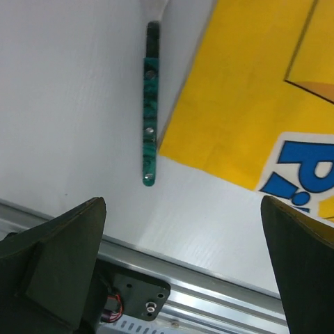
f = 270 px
[INFO] the green-handled utensil @ (x=150, y=118) depth from viewpoint: 22.7 cm
[INFO] lateral move to align with the green-handled utensil @ (x=150, y=118): left 2.7 cm
